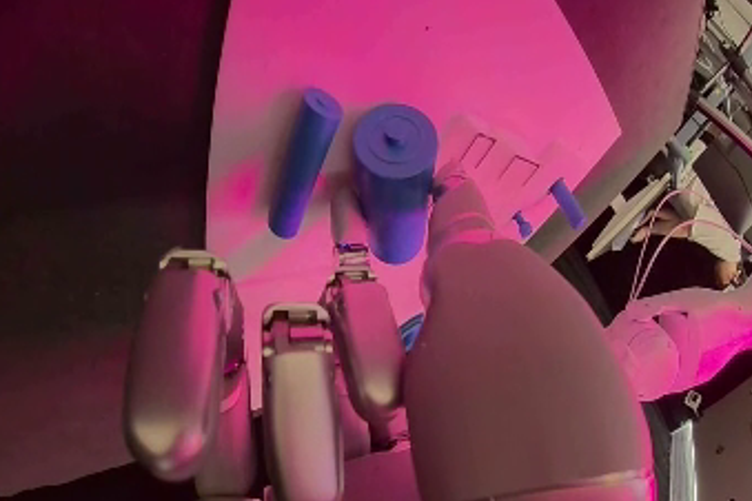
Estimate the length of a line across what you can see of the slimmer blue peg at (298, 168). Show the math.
Physical size ≈ 4.8 cm
Endpoints: (274, 233), (326, 94)
Size in pixels = √((326 − 274)² + (233 − 94)²) = 148 px
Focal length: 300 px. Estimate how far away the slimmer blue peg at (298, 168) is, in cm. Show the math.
Depth = focal length × physical size ÷ size in pixels = 300 × 4.8 ÷ 148 = 9.7 cm
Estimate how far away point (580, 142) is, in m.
0.25
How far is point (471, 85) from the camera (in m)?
0.13
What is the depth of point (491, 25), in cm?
10.8
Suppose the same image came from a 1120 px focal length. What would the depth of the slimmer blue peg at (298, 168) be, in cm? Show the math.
Depth = focal length × physical size ÷ size in pixels = 1120 × 4.8 ÷ 148 = 36.3 cm
